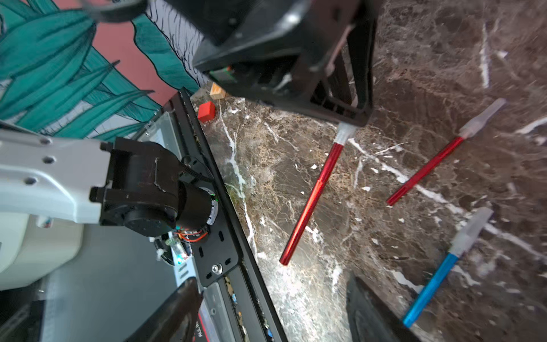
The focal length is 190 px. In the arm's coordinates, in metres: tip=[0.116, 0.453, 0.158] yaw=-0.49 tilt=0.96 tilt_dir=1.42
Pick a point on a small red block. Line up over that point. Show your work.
Small red block: at (206, 112)
Spot straight below the gripper: (326, 275)
Gap right in the image ~ -0.199 m
Gap up in the image ~ 0.265 m
Image right, in the arm's axes = (cos(yaw), sin(yaw)) = (cos(-0.49), sin(-0.49)) = (0.882, -0.471)
Image up, in the arm's axes = (-sin(yaw), cos(yaw)) = (0.471, 0.882)
Move = gap right * image right + gap up * image up = -0.199 * (0.882, -0.471) + 0.265 * (0.471, 0.882) = (-0.051, 0.327) m
Target = tip + move = (0.116, 0.453) + (-0.051, 0.327) = (0.065, 0.780) m
Length of the move = sqrt((-0.051)**2 + 0.327**2) = 0.331 m
Lined up before the move (within 0.02 m)? 0.331 >= 0.02, so no
